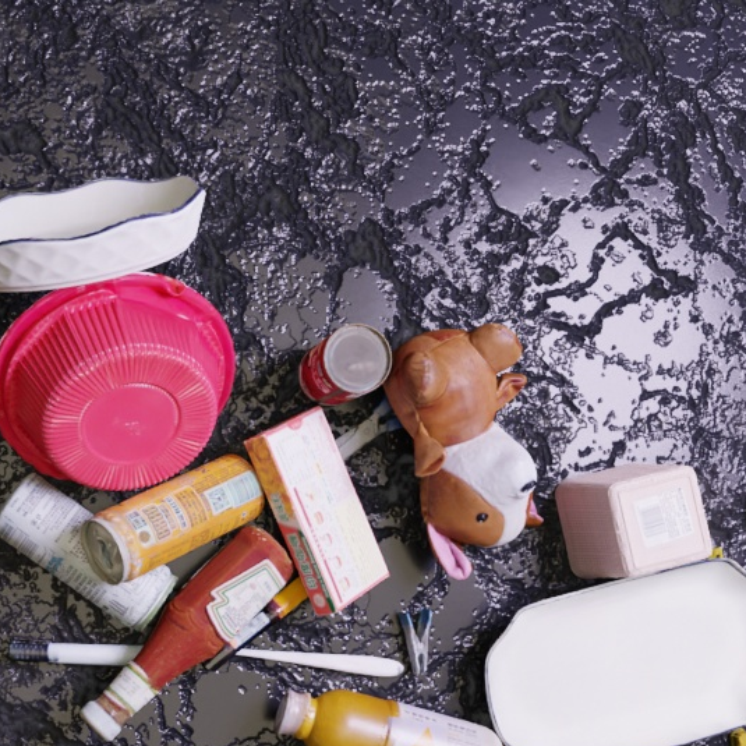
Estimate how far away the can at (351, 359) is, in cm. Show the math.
Edges: (300, 364), (392, 364)
Real size ≈ 7.3 cm
Apparent size = 392 − 300 = 92 px
Focal length ≈ 1280 px
Distance from the camera = focal length × real size ÷ apparent size = 1280 × 7.3 ÷ 92 = 101.6 cm
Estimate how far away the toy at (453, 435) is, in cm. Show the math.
Edges: (442, 329), (505, 544)
Real size ≈ 18.3 cm
Apparent size = √((505 − 442)² + (544 − 329)²) = 224 px
Distance from the camera = focal length × real size ÷ apparent size = 1280 × 18.3 ÷ 224 = 104.6 cm
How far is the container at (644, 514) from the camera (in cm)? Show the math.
Edges: (559, 521), (706, 521)
Real size ≈ 12.4 cm
Apparent size = 706 − 559 = 147 px
Distance from the camera = focal length × real size ÷ apparent size = 1280 × 12.4 ÷ 147 = 108.0 cm
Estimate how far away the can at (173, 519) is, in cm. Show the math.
Edges: (87, 559), (257, 479)
Real size ≈ 14.8 cm
Apparent size = √((257 − 87)² + (559 − 479)²) = 188 px
Distance from the camera = focal length × real size ÷ apparent size = 1280 × 14.8 ÷ 188 = 100.8 cm
